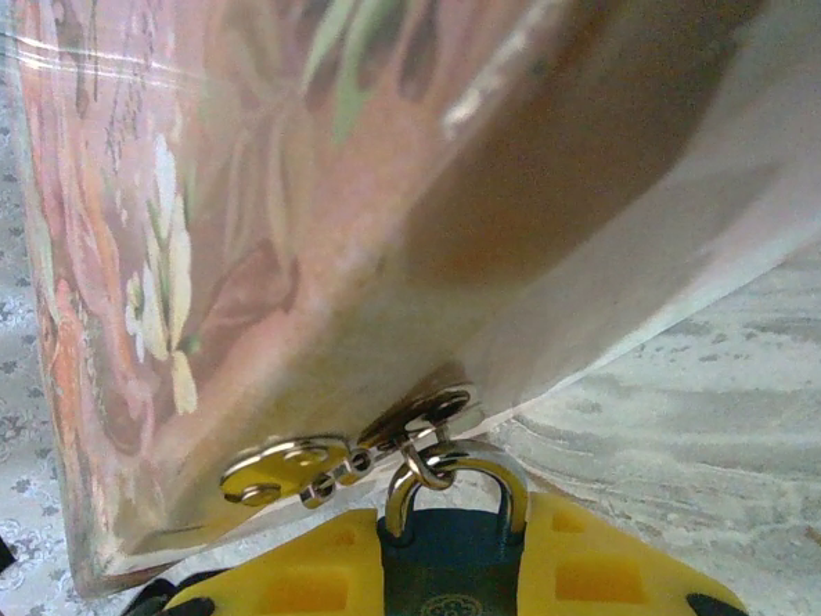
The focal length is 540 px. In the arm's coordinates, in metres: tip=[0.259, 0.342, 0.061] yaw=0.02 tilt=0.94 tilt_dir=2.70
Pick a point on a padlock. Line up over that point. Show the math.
Padlock: at (450, 561)
Where the gripper would land: (597, 479)
Error right in the image ≈ 0.011 m (as if seen from straight overhead; perspective puts the point's pixel left of the landing spot)
Error up in the image ≈ 0.003 m
Image right, in the arm's axes = (cos(yaw), sin(yaw)) = (cos(0.02), sin(0.02)) = (1.000, 0.020)
Image up, in the arm's axes = (-sin(yaw), cos(yaw)) = (-0.020, 1.000)
Move = error right · image right + error up · image up = 0.011 · (1.000, 0.020) + 0.003 · (-0.020, 1.000) = (0.011, 0.003) m
Goal = tip + move = (0.259, 0.342) + (0.011, 0.003) = (0.270, 0.345) m
Length of the move = √(0.011² + 0.003²) = 0.011 m
Lined up to begin with (within 0.02 m)? 0.011 < 0.02, so yes
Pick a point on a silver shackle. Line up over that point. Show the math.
Silver shackle: at (447, 457)
Where the gripper would land: (597, 479)
Error right in the image ≈ 0.010 m (as if seen from straight overhead; perspective puts the point's pixel left of the landing spot)
Error up in the image ≈ 0.018 m
Image right, in the arm's axes = (cos(yaw), sin(yaw)) = (cos(0.02), sin(0.02)) = (1.000, 0.020)
Image up, in the arm's axes = (-sin(yaw), cos(yaw)) = (-0.020, 1.000)
Move = error right · image right + error up · image up = 0.010 · (1.000, 0.020) + 0.018 · (-0.020, 1.000) = (0.010, 0.018) m
Goal = tip + move = (0.259, 0.342) + (0.010, 0.018) = (0.269, 0.360) m
Length of the move = √(0.010² + 0.018²) = 0.021 m
Lined up to begin with (within 0.02 m)? 0.021 ≥ 0.02, so no
